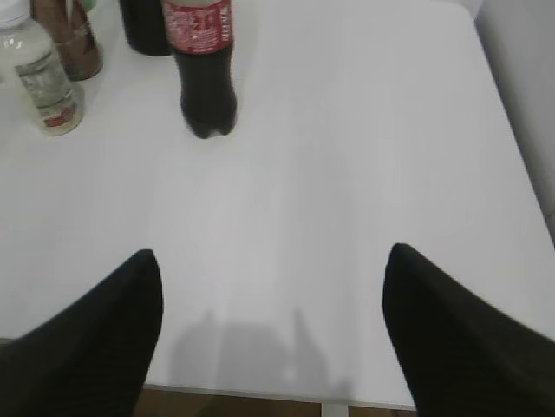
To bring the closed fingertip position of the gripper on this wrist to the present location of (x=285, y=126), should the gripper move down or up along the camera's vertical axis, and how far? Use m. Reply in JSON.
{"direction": "up", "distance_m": 0.101}

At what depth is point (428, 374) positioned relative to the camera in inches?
3.68

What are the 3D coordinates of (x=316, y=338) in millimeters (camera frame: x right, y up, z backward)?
(31, -121, -356)

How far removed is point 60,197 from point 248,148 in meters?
0.196

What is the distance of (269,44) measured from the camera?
56.8 centimetres

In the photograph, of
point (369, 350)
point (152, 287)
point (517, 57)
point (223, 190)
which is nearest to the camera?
point (152, 287)

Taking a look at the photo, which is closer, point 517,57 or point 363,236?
point 363,236

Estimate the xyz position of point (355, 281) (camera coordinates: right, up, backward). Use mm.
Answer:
(68, -80, -384)

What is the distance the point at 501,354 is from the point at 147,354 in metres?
0.081

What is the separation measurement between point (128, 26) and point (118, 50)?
0.037m

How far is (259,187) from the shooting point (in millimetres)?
439

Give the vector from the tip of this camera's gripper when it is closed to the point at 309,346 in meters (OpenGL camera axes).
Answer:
(0.026, -0.101, -0.231)

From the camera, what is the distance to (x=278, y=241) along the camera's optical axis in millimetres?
404

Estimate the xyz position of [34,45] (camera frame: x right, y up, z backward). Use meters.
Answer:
(-0.222, 0.133, -0.388)

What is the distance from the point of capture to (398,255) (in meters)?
0.110

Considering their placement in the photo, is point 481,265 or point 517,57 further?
point 517,57

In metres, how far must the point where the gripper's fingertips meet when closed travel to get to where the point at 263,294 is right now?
0.262

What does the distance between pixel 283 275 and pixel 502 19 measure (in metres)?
0.488

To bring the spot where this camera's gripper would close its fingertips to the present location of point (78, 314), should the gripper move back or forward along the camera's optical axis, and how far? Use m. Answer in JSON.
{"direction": "back", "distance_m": 0.036}

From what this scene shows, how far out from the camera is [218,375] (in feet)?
1.111

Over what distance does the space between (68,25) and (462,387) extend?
1.701ft

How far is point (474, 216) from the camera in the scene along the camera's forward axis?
1.395ft

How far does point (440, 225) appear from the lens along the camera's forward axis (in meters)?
0.419

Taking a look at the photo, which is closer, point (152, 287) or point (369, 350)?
point (152, 287)

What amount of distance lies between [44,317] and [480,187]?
1.410 feet

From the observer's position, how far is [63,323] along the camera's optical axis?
0.082 meters

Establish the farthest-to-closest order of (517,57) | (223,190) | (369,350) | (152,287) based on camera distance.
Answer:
(517,57), (223,190), (369,350), (152,287)
